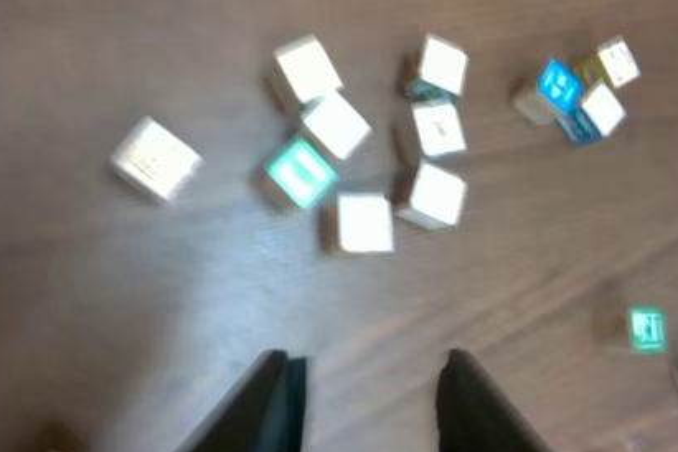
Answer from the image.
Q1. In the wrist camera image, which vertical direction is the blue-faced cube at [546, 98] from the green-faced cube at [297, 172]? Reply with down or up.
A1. up

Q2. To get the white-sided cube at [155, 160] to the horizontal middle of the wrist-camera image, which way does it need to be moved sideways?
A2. right

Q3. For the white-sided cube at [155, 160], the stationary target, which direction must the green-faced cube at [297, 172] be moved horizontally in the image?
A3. left

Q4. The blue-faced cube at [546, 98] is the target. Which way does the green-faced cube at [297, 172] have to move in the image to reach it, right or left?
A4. right

